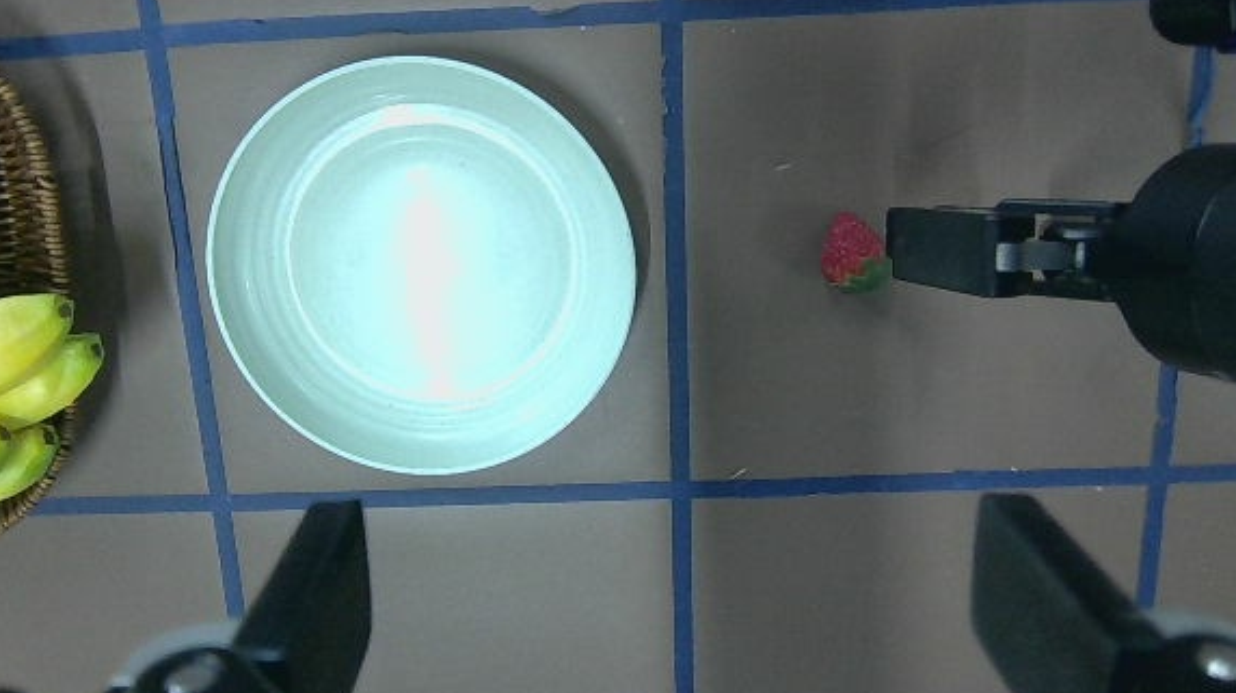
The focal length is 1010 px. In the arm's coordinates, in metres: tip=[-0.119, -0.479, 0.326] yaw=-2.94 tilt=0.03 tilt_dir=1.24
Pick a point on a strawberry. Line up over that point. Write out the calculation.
Strawberry: at (854, 264)
Going straight down, the gripper lands at: (646, 197)
Error right in the picture ≈ 0.093 m
Error up in the picture ≈ -0.028 m
Picture right, in the arm's axes = (cos(yaw), sin(yaw)) = (cos(-2.94), sin(-2.94)) = (-0.980, -0.200)
Picture up, in the arm's axes = (-sin(yaw), cos(yaw)) = (0.200, -0.980)
Move = error right × picture right + error up × picture up = 0.093 × (-0.980, -0.200) + (-0.028) × (0.200, -0.980) = (-0.097, 0.009) m
New position = tip + move = (-0.119, -0.479) + (-0.097, 0.009) = (-0.216, -0.470) m
Length of the move = √((-0.097)² + 0.009²) = 0.097 m
Already lined up (within 0.02 m)? 0.097 ≥ 0.02, so no
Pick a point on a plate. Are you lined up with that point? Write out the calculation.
Plate: at (422, 260)
Going straight down, the gripper lands at: (646, 197)
Error right in the picture ≈ -0.106 m
Error up in the picture ≈ -0.026 m
Picture right, in the arm's axes = (cos(yaw), sin(yaw)) = (cos(-2.94), sin(-2.94)) = (-0.980, -0.200)
Picture up, in the arm's axes = (-sin(yaw), cos(yaw)) = (0.200, -0.980)
Move = error right × picture right + error up × picture up = -0.106 × (-0.980, -0.200) + (-0.026) × (0.200, -0.980) = (0.099, 0.047) m
New position = tip + move = (-0.119, -0.479) + (0.099, 0.047) = (-0.020, -0.432) m
Length of the move = √(0.099² + 0.047²) = 0.110 m
Lined up (within 0.02 m)? 0.110 ≥ 0.02, so no
